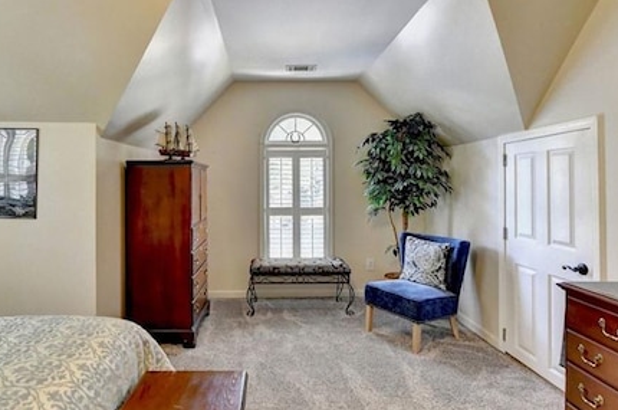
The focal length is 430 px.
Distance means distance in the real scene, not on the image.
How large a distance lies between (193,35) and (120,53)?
2.01 feet

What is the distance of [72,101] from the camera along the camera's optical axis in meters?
2.91

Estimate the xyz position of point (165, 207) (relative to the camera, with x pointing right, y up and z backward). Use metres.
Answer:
(-1.24, -0.02, -3.55)

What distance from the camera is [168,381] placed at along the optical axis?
1.76m

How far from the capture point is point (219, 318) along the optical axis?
4343mm

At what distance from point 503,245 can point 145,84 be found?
3.14m

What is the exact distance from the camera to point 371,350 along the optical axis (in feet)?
11.9

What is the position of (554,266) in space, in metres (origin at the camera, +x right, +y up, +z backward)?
(1.62, -0.41, -3.12)

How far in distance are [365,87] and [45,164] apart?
143 inches

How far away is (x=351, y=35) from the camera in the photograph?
361cm

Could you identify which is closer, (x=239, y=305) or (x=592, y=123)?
(x=592, y=123)

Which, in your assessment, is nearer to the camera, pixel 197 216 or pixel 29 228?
pixel 29 228

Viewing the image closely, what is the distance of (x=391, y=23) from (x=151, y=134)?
251 centimetres

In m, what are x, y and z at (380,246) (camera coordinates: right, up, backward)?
(0.84, -0.50, -5.40)

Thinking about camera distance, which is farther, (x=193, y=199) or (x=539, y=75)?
(x=193, y=199)

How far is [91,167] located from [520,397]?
3.36 m

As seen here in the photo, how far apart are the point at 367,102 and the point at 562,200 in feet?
9.15

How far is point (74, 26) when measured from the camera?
2500 mm

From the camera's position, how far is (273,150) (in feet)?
17.1

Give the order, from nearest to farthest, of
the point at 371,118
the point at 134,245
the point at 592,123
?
the point at 592,123 < the point at 134,245 < the point at 371,118

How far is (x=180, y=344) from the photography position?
140 inches

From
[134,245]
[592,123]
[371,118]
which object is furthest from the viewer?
[371,118]

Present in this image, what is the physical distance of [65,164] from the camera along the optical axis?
10.0ft
